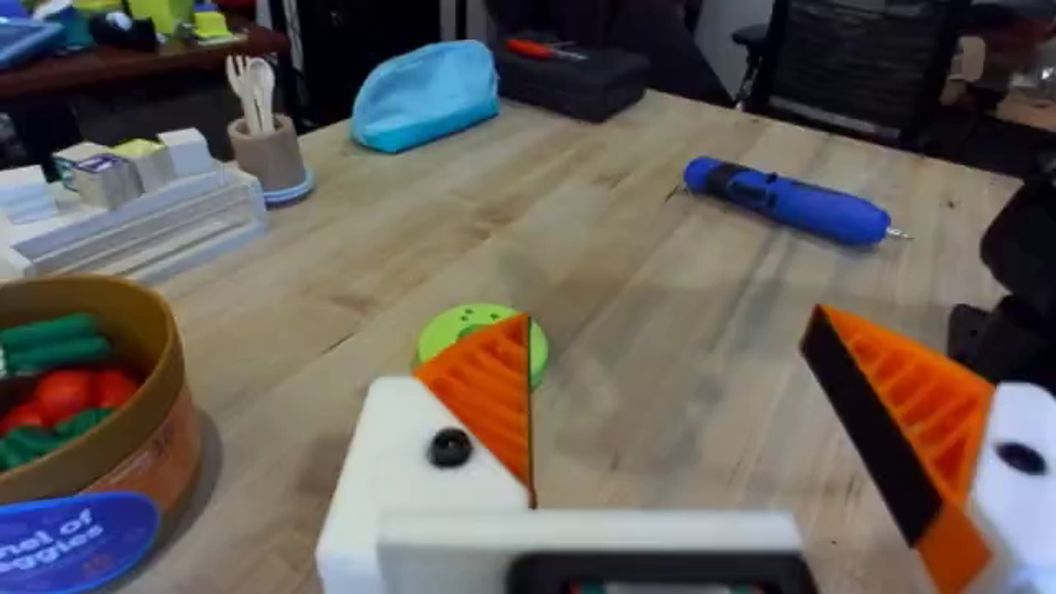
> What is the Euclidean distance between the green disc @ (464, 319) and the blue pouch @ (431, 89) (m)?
0.398 m
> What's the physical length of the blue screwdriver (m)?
0.231 m
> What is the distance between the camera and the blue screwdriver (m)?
0.578 m
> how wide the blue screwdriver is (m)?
0.041 m
